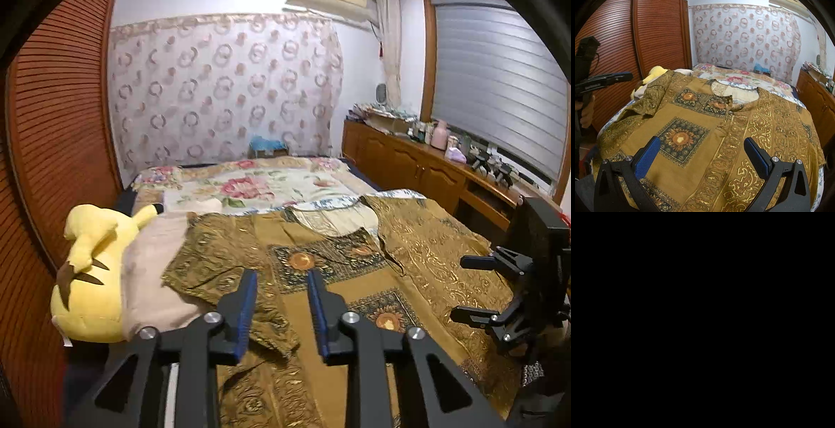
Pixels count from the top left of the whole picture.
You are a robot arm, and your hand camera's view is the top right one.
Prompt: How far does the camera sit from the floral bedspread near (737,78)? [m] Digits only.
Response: 1.087

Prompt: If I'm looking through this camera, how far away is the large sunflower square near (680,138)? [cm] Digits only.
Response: 18.6

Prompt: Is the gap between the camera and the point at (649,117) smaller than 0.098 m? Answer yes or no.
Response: no

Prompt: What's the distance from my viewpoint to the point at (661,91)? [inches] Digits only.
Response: 11.7

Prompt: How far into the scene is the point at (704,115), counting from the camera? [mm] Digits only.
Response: 233

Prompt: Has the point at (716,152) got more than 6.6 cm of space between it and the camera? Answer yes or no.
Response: yes

